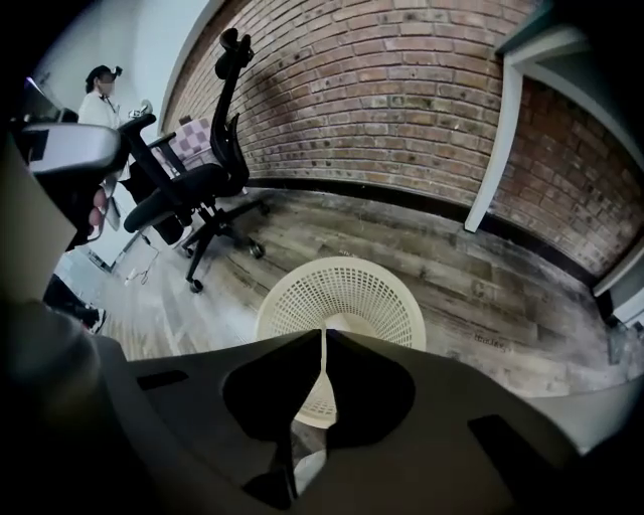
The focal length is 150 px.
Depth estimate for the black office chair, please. 47.7 cm
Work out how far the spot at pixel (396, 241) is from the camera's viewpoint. 60.4 cm
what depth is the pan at I can't see the pan here.
